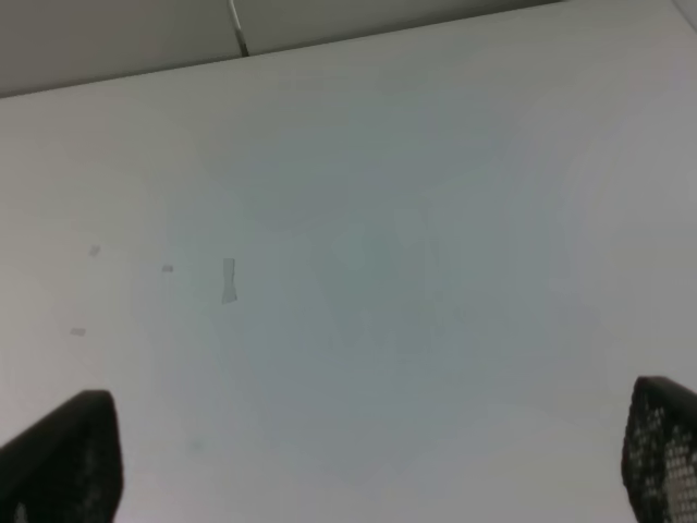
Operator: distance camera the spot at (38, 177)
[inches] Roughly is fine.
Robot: It's about 22 inches away.
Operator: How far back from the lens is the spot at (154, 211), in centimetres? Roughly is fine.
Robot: Roughly 52 centimetres from the viewpoint.
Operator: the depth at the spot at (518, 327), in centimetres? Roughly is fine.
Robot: 41 centimetres or so.
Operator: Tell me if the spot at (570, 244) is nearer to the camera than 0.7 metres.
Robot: Yes
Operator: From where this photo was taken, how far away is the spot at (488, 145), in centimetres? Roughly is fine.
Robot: 51 centimetres, roughly.
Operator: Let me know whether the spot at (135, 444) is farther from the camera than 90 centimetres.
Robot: No
